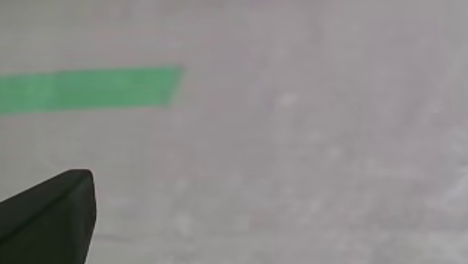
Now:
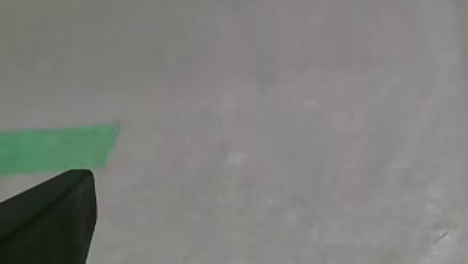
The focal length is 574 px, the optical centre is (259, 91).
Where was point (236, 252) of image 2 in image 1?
[285, 182]
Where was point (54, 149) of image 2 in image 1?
[123, 86]
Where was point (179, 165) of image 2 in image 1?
[236, 104]
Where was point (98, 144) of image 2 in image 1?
[164, 84]
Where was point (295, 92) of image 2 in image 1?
[340, 42]
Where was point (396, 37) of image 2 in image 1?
out of view
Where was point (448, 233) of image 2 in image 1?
out of view
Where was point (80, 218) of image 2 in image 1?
on the gripper
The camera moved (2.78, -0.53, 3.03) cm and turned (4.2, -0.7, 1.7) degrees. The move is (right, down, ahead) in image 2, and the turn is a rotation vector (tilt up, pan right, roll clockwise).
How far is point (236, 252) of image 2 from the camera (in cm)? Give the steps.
In image 1: (285, 182)
Lens distortion: small
With the camera's turn undone = (285, 182) rotated by (-4.2, 0.7, -1.7) degrees = (296, 225)
Shift in x = 296 - 236 = 60 px
Pixels from centre = 296 - 259 = 37 px
Depth = (focal length * move right - pixels from centre * move ahead) / shift = (574 * 2.78 - 37 * 3.03) / 60 = (1595.72 - 112.11) / 60 = 1483.61 / 60 = 24.7 cm
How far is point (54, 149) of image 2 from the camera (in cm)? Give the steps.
In image 1: (123, 86)
Lens distortion: small
With the camera's turn undone = (123, 86) rotated by (-4.2, 0.7, -1.7) degrees = (131, 132)
Shift in x = 131 - 54 = 77 px
Pixels from centre = 131 - 259 = -128 px
Depth = (focal length * move right - pixels from centre * move ahead) / shift = (574 * 2.78 - (-128) * 3.03) / 77 = (1595.72 - (-387.84)) / 77 = 1983.56 / 77 = 25.8 cm
